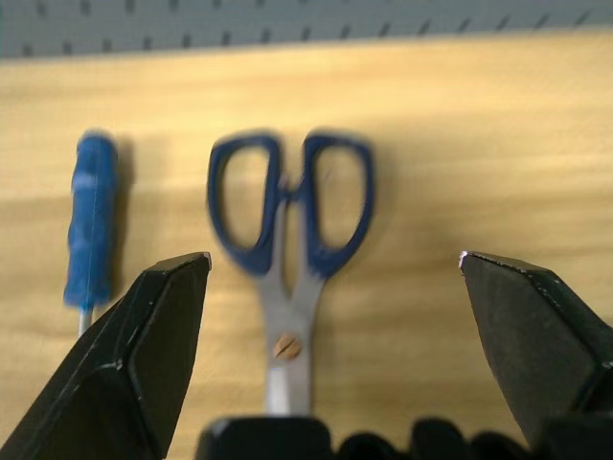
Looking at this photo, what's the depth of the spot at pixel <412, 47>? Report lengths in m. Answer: 0.222
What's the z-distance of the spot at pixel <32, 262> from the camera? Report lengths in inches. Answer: 7.3
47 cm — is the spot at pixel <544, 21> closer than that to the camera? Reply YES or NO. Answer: YES
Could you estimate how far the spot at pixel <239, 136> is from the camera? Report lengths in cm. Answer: 20.0
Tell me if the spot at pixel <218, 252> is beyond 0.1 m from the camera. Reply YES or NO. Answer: YES
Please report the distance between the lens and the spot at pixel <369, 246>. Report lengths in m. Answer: 0.183
